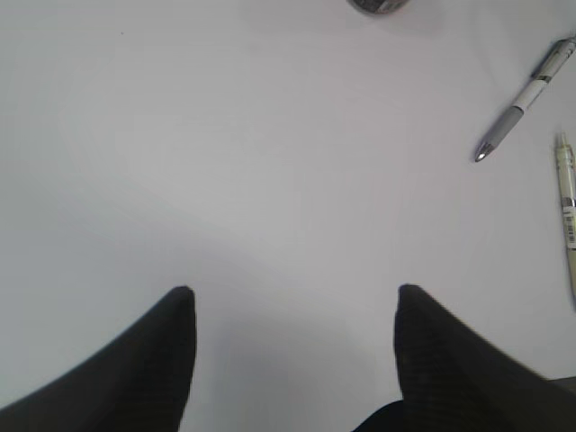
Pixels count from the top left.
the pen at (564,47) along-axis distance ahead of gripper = 27.5 cm
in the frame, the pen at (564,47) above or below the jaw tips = Above
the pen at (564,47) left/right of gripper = Right
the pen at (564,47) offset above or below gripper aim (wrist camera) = 6.0 cm up
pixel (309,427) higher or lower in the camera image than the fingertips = Lower
